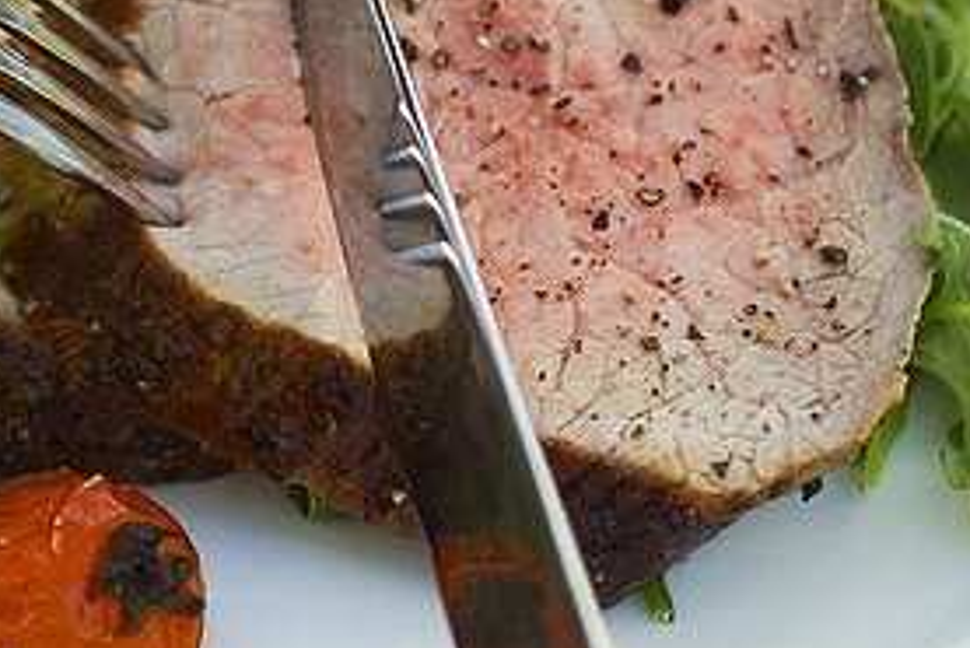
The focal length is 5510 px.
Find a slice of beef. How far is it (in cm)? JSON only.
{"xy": [569, 169], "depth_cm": 58.6}
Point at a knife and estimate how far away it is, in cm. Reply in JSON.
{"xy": [506, 541], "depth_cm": 49.9}
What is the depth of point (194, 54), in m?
0.59
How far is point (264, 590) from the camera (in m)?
0.56
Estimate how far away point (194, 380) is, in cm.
55.8
